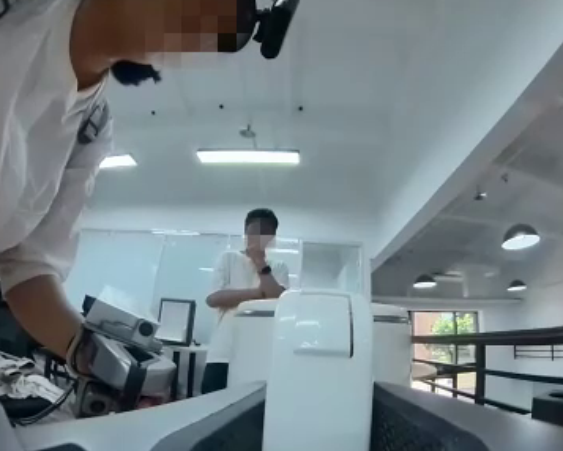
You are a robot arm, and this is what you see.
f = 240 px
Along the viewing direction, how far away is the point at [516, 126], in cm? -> 99.5 cm.
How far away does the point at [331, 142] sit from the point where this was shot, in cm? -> 349.8 cm.
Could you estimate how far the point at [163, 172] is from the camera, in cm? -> 441.0 cm.
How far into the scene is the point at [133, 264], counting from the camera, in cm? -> 372.5 cm.
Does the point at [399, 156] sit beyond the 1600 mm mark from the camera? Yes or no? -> Yes.
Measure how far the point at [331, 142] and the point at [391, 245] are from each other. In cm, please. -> 176.1 cm.
